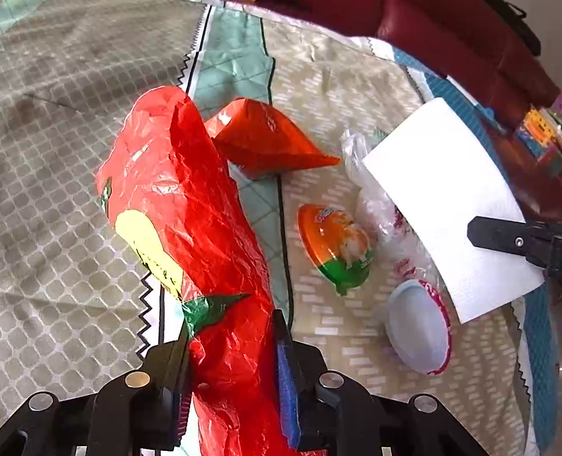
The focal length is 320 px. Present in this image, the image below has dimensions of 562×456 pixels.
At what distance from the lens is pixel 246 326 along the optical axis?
0.315ft

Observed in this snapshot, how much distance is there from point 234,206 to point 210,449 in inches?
3.53

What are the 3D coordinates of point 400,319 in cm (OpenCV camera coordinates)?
(8.4, 6.1, 20.3)

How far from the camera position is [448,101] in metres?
0.53

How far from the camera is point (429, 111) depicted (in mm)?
183

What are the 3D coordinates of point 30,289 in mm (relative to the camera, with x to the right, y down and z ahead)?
(-135, 33, 132)

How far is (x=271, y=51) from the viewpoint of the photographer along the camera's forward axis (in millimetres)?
383

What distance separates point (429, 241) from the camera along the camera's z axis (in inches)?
7.94

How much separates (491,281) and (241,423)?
169 millimetres

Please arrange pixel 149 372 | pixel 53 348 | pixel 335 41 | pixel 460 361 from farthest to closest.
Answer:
pixel 335 41 > pixel 460 361 > pixel 53 348 > pixel 149 372

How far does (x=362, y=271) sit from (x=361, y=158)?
0.14 meters

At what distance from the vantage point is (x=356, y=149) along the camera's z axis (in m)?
0.32

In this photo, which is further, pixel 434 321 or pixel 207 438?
pixel 434 321

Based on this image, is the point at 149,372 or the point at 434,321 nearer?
the point at 149,372

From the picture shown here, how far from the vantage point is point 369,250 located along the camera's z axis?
21.9cm

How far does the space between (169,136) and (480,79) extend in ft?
5.12

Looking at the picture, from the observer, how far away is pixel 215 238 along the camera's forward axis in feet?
0.34

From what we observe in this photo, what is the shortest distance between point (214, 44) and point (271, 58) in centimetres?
7.7

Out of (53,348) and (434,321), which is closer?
(53,348)

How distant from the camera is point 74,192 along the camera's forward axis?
0.574 feet

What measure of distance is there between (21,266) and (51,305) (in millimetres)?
32

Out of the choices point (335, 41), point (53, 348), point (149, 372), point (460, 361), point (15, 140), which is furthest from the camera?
point (335, 41)

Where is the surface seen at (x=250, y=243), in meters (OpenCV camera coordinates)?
(-0.011, 0.006, 0.115)
